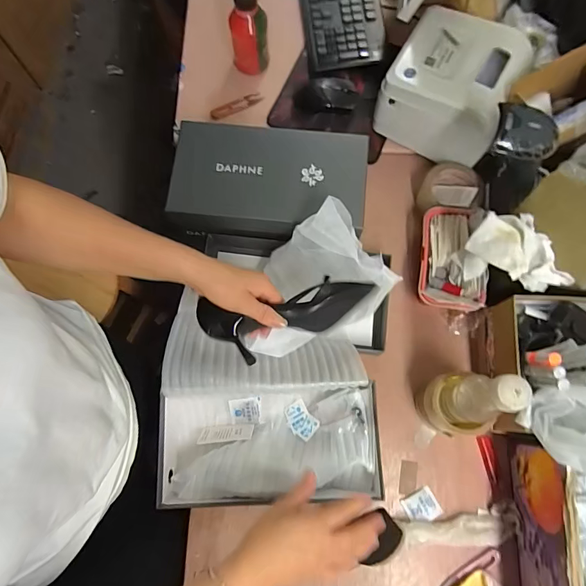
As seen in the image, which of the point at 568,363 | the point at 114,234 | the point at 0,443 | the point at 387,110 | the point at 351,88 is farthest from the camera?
the point at 351,88

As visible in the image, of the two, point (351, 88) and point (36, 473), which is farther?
point (351, 88)

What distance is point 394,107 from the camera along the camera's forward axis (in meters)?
0.656

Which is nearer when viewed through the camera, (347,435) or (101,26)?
(347,435)

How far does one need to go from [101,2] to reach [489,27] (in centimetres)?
162.8

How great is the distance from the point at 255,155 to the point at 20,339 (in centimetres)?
44.0

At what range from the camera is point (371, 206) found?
0.721 m

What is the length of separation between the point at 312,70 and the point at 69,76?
4.220ft

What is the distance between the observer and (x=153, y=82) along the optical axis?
157.5cm

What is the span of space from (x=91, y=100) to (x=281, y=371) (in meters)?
1.528

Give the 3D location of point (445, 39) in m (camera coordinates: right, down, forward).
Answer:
(0.233, -0.384, 0.633)

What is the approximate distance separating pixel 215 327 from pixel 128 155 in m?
1.315

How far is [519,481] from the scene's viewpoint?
0.534m

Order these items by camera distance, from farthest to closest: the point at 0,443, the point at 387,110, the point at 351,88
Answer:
1. the point at 351,88
2. the point at 387,110
3. the point at 0,443

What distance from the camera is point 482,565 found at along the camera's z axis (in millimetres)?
515

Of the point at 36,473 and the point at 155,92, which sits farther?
the point at 155,92

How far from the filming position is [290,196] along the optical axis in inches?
23.53

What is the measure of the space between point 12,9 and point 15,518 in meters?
1.734

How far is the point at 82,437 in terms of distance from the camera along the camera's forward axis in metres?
0.336

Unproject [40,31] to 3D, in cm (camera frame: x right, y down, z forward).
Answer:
(-94.2, -96.1, 151.3)

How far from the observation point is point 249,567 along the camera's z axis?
0.344 m

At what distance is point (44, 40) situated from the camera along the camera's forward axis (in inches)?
60.12

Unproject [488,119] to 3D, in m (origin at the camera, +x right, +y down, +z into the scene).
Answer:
(0.281, -0.245, 0.584)
